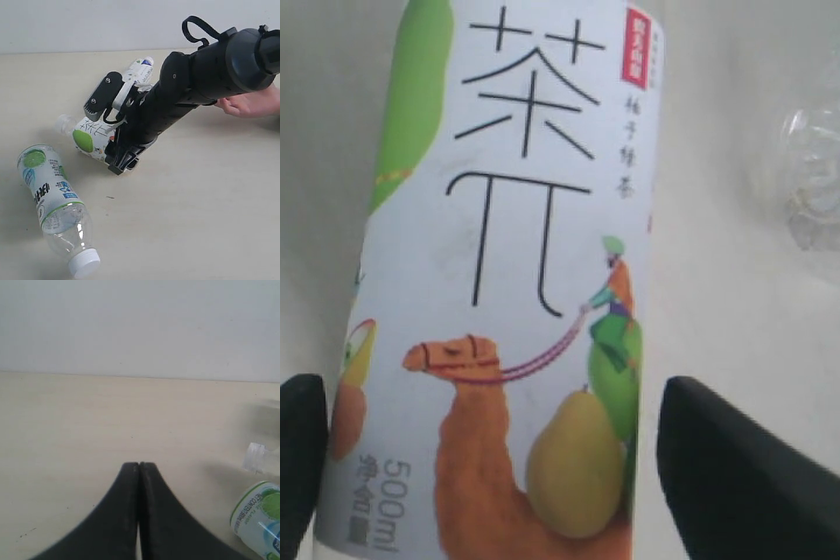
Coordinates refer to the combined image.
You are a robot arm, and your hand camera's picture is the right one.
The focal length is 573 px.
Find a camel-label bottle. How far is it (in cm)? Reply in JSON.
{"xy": [506, 232], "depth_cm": 10.5}
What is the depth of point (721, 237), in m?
0.179
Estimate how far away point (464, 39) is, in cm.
11.4
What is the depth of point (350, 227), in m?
0.166
